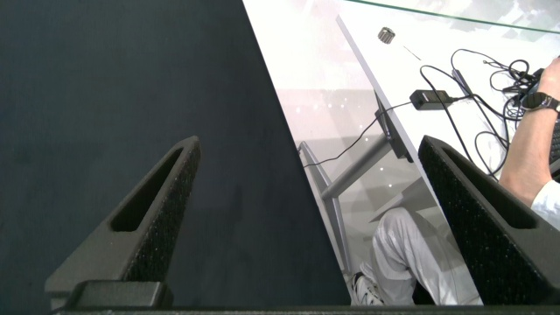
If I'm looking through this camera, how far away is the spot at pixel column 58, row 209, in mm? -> 389 mm or so.
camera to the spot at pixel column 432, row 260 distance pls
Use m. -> Roughly 0.784 m.
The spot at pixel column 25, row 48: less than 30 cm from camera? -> No
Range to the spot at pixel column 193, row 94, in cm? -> Approximately 55.6 cm.
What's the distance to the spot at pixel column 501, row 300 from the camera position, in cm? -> Approximately 7.7 cm.
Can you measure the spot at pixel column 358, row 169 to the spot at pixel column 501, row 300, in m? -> The distance is about 0.946 m.
